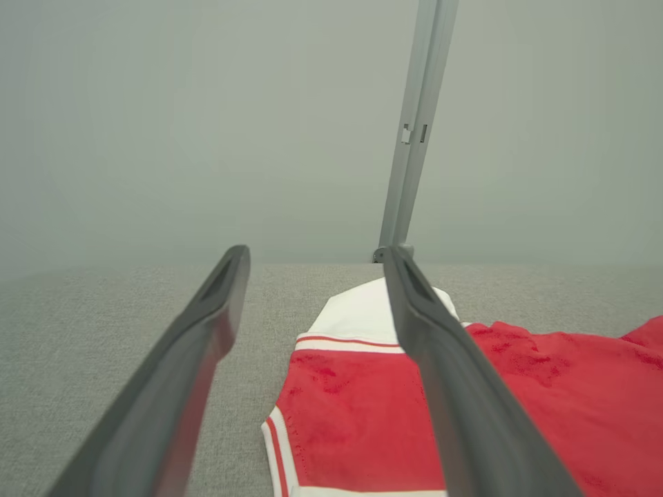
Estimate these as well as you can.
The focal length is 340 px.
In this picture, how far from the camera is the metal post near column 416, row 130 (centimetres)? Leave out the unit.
65.2
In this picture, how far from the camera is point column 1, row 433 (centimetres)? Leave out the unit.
19.6
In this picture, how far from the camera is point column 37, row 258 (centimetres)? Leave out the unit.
64.6
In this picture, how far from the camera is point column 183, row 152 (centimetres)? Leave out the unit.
59.5
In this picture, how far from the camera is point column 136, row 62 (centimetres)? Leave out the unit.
51.5
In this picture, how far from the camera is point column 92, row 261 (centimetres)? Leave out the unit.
66.7
